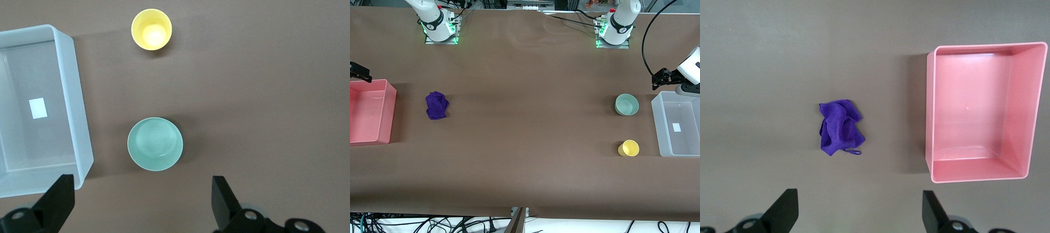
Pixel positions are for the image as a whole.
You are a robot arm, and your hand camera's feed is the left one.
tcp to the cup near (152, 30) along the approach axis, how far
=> 0.360 metres
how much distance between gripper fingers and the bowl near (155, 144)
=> 0.385 metres
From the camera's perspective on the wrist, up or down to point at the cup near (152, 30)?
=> Up
